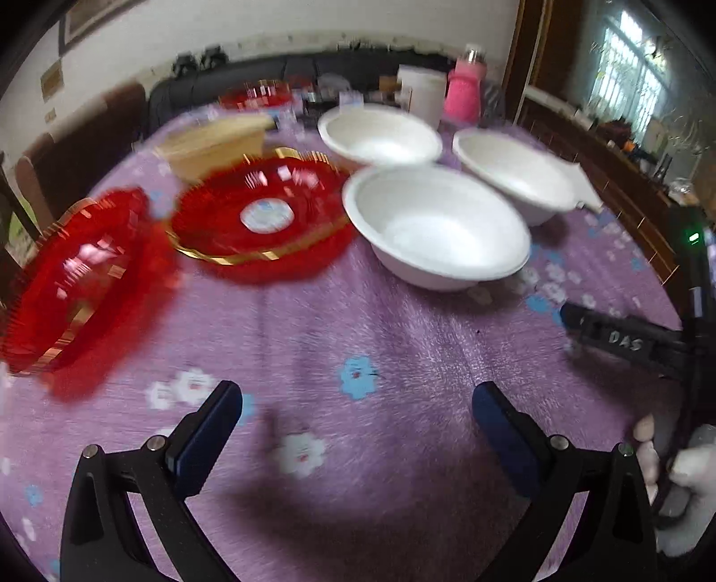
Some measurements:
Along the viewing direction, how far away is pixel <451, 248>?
8.4 in
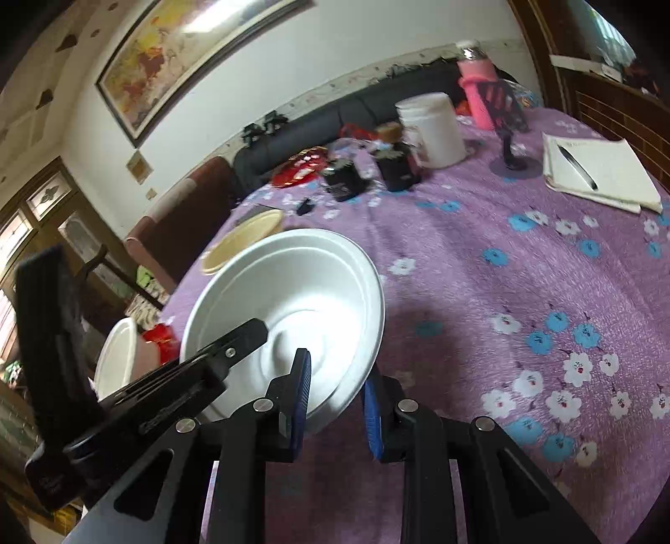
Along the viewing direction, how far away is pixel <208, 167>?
61.1 in
